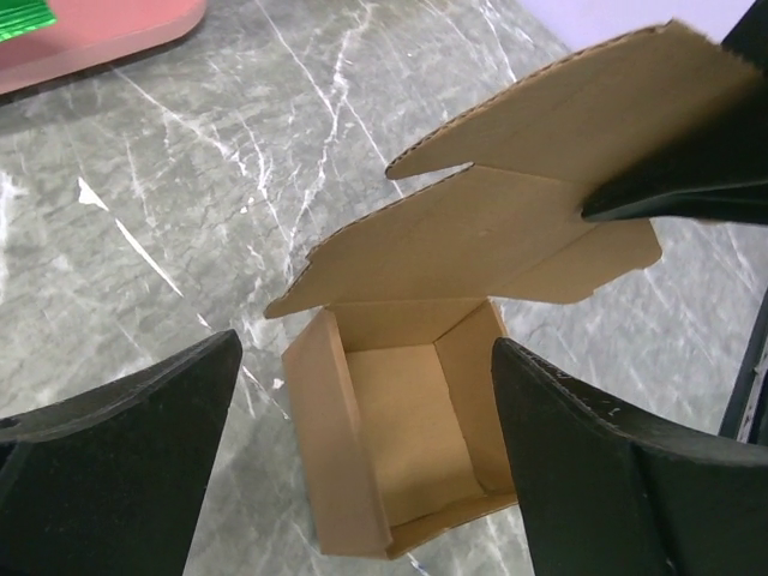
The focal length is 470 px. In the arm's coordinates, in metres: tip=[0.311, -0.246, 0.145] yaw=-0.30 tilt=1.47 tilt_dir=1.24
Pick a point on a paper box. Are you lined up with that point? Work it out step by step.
Paper box: pixel (388, 371)
Going straight down, the gripper lands at: (299, 439)
Offset right in the image ≈ 0.052 m
Offset up in the image ≈ 0.051 m
Image right, in the arm's axes = (cos(yaw), sin(yaw)) = (cos(-0.30), sin(-0.30)) = (0.955, -0.296)
Image up, in the arm's axes = (-sin(yaw), cos(yaw)) = (0.296, 0.955)
Move = offset right * image right + offset up * image up = 0.052 * (0.955, -0.296) + 0.051 * (0.296, 0.955) = (0.065, 0.033) m
New position = tip + move = (0.311, -0.246) + (0.065, 0.033) = (0.376, -0.213) m
Length of the move = sqrt(0.065^2 + 0.033^2) = 0.073 m
Lined up (within 0.02 m)? 0.073 >= 0.02, so no
